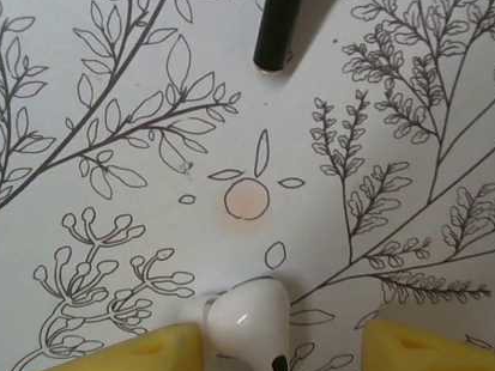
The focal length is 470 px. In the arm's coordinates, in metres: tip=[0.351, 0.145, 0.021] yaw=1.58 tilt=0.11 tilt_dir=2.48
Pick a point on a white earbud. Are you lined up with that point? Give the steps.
White earbud: pixel (249, 332)
Going straight down, the gripper lands at: (282, 344)
Offset right in the picture ~ -0.006 m
Offset up in the picture ~ 0.004 m
Picture right, in the arm's axes = (cos(yaw), sin(yaw)) = (cos(1.58), sin(1.58)) = (-0.009, 1.000)
Picture up, in the arm's axes = (-sin(yaw), cos(yaw)) = (-1.000, -0.009)
Move = offset right * picture right + offset up * picture up = -0.006 * (-0.009, 1.000) + 0.004 * (-1.000, -0.009) = (-0.004, -0.006) m
New position = tip + move = (0.351, 0.145) + (-0.004, -0.006) = (0.347, 0.139) m
Distance to move = sqrt((-0.004)**2 + (-0.006)**2) = 0.007 m
Lined up (within 0.02 m)? 0.007 < 0.02, so yes
